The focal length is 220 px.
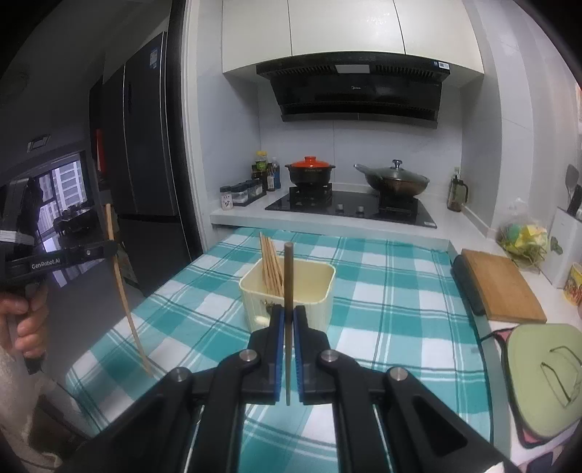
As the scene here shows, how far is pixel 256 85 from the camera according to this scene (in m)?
1.129

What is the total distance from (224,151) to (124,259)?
1473 mm

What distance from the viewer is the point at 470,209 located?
32.50 inches

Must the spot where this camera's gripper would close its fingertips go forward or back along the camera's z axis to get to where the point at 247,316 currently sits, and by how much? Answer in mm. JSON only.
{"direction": "forward", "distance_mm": 290}

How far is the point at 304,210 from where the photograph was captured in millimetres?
947

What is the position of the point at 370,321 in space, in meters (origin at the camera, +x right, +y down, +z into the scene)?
(0.184, 0.154, 0.452)

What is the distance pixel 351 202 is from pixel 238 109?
0.804 meters

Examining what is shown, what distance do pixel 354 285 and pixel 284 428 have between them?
1.320ft

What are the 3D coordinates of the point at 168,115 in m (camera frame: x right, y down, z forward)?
(-0.531, -0.611, 0.758)

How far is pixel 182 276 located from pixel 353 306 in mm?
510

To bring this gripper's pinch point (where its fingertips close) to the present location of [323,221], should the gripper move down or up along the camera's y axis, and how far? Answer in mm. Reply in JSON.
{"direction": "up", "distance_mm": 152}

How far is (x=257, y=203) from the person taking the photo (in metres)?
1.101

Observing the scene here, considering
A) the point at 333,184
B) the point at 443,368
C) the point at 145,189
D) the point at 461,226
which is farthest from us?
the point at 333,184

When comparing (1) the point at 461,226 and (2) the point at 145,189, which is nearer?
(1) the point at 461,226

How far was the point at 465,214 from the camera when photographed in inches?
34.62

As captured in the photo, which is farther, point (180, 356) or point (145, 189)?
point (145, 189)

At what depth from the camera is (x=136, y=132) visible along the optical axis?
897 mm

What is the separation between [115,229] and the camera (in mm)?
2031

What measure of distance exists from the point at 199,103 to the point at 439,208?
1289mm

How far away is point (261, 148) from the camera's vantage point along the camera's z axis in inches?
53.20

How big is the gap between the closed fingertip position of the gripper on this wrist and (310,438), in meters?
0.266

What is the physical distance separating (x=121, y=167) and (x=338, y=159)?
1380 millimetres

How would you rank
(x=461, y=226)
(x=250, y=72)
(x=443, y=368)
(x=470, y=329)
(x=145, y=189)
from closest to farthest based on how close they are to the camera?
(x=443, y=368) → (x=470, y=329) → (x=461, y=226) → (x=250, y=72) → (x=145, y=189)

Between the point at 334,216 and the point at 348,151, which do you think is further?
the point at 348,151

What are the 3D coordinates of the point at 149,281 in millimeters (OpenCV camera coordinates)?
(-1060, 229, 1483)

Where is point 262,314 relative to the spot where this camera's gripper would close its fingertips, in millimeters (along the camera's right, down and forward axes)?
(-46, 79, 266)

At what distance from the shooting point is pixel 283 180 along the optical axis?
55.64 inches
